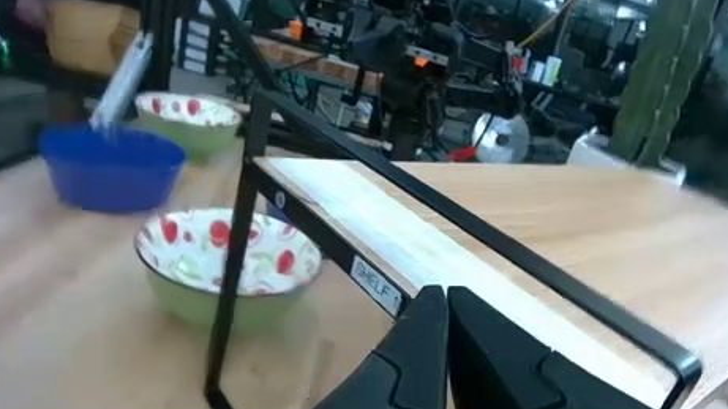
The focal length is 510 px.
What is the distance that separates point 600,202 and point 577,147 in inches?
11.03

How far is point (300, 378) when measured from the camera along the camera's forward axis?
0.336 metres

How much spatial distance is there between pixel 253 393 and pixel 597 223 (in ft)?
0.797

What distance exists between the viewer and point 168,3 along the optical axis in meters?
0.709

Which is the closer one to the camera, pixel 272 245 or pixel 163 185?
pixel 272 245

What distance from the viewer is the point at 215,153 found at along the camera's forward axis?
673 mm

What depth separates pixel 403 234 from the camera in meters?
0.200

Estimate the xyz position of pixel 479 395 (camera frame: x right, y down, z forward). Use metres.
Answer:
(0.018, 0.029, 0.076)

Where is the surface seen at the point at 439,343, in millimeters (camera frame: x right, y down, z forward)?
(12, 21, 76)

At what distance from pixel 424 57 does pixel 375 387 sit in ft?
2.029

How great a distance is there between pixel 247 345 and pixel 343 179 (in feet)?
0.554

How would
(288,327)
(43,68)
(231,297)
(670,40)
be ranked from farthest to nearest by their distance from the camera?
(43,68)
(670,40)
(288,327)
(231,297)

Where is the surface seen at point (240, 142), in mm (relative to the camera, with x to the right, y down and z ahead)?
(-170, -85, 737)

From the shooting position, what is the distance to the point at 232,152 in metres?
0.698

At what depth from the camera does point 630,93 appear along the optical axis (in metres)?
0.594

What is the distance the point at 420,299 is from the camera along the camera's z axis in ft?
0.318

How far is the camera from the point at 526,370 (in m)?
0.067

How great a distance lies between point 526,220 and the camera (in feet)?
0.981

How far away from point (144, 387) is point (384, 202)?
0.618 feet

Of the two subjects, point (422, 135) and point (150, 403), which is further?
point (422, 135)

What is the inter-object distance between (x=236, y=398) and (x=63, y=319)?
126 millimetres

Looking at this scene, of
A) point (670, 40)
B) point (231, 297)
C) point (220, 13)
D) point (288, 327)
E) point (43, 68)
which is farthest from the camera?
point (43, 68)

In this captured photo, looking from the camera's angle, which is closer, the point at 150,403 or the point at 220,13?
the point at 150,403
